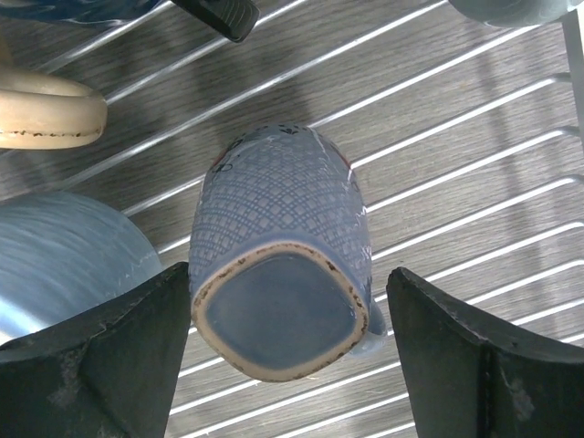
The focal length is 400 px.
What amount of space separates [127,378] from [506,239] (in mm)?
229

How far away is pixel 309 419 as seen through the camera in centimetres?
29.4

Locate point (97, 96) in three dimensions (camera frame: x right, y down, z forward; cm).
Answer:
(-6.8, -4.3, 13.9)

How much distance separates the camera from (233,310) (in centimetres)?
10.7

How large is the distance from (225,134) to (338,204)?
11.7 centimetres

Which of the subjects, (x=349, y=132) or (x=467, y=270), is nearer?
(x=349, y=132)

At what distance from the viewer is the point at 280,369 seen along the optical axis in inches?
4.58

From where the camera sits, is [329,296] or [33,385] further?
[329,296]

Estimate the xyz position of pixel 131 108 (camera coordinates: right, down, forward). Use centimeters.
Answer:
(-8.5, -5.9, 21.0)

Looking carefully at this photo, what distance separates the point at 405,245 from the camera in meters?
0.240

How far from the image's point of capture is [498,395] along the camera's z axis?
0.066m

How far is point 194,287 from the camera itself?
108 millimetres

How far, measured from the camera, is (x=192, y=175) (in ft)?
0.734

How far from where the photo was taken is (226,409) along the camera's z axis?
289 millimetres

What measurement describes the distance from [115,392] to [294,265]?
0.162 ft

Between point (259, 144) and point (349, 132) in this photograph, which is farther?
point (349, 132)

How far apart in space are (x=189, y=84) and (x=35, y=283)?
0.129 meters
